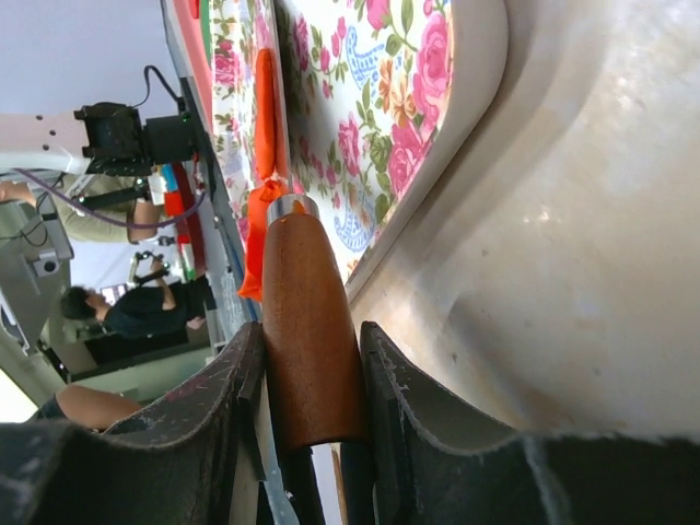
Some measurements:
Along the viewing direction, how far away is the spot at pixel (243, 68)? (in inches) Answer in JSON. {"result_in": 12.2}
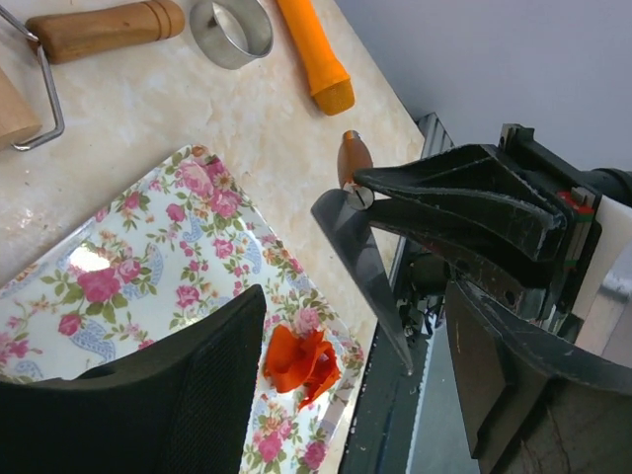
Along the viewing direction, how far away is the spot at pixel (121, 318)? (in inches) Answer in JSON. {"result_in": 12.3}
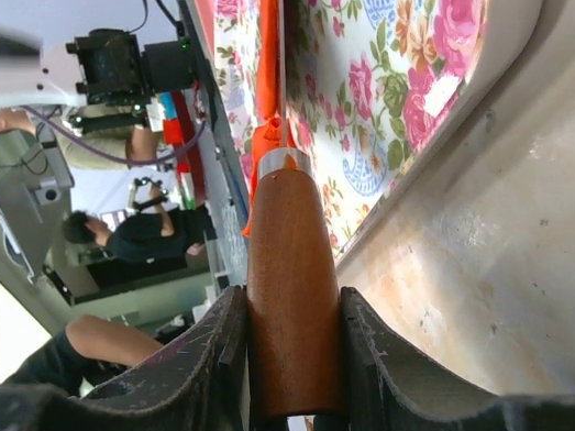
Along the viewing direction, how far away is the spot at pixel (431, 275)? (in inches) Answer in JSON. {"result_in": 5.8}
